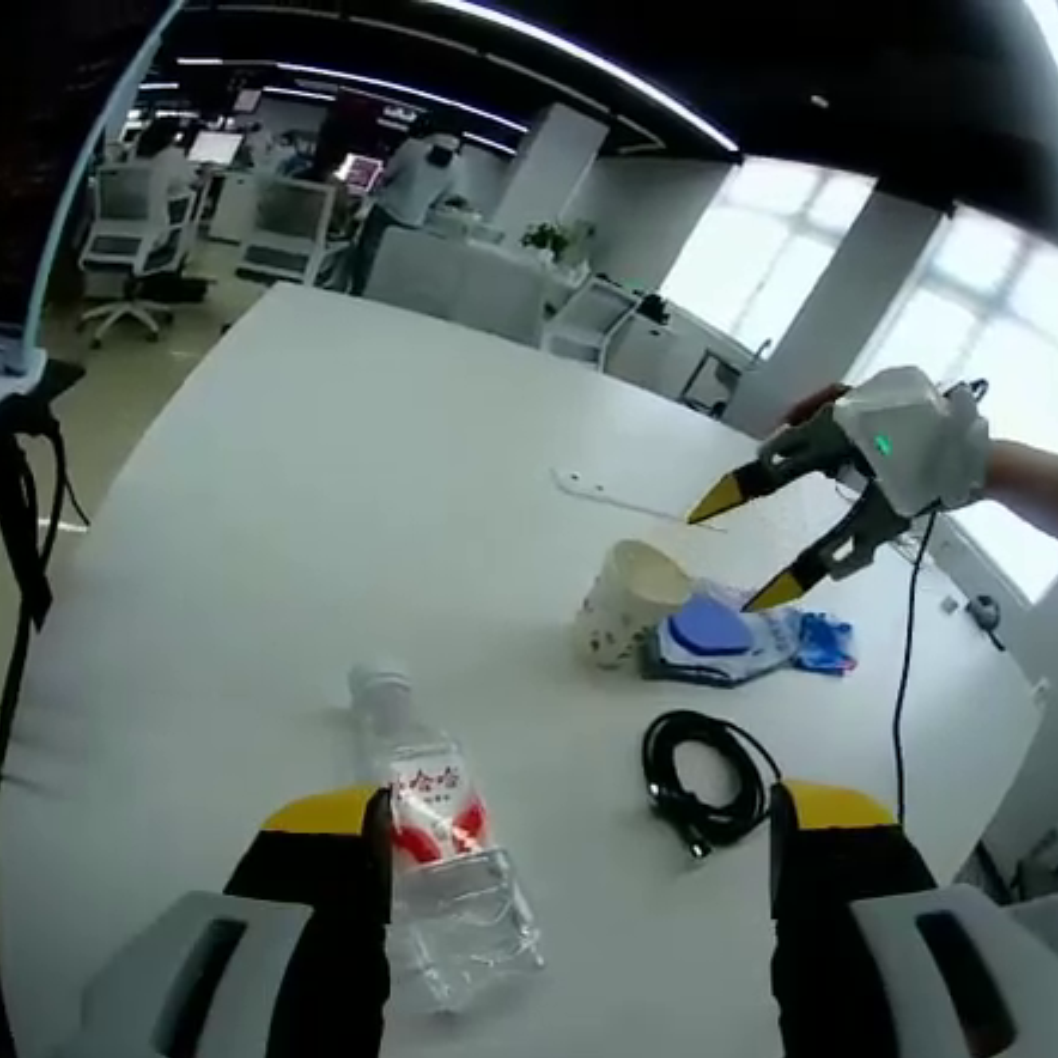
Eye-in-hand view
1. Quick check: width of the paper cup? Answer in a sentence.
That'd be about 5.4 centimetres.
2. how long the paper cup is? Tell me briefly.
close to 9.9 centimetres
